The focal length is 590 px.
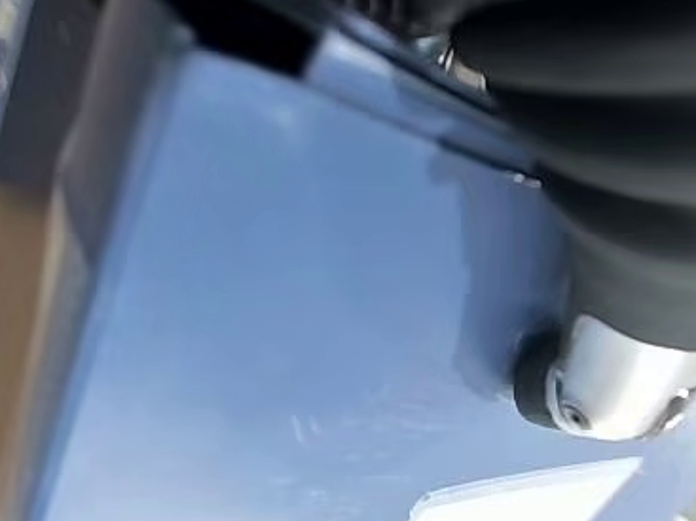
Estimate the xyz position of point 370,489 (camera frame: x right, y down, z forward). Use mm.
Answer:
(5, 52, 129)

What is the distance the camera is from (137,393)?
0.096 meters

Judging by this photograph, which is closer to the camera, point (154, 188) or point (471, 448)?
point (154, 188)

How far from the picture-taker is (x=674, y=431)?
6.01 inches

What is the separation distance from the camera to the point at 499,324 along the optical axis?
0.107m

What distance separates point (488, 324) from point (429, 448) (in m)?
0.036

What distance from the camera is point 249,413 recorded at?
0.348 feet

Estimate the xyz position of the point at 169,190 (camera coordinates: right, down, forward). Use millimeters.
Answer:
(-25, -10, 87)

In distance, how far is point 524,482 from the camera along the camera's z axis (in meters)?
0.132

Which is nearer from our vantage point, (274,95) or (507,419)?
(274,95)

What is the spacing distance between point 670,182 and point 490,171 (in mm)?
27

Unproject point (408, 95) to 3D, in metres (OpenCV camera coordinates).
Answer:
(0.008, -0.021, 0.084)

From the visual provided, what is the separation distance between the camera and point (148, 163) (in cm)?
8.6

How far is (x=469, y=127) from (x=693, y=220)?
3.2cm

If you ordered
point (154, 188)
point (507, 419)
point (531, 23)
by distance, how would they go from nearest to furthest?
point (531, 23) → point (154, 188) → point (507, 419)

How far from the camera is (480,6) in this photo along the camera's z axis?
7.0 centimetres

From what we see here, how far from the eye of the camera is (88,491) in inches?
3.99

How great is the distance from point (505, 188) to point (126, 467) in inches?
3.14

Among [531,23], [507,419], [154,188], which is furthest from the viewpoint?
[507,419]

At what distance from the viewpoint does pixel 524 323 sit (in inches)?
4.25

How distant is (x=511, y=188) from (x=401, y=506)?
0.081m

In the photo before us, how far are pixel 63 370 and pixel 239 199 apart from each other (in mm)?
39
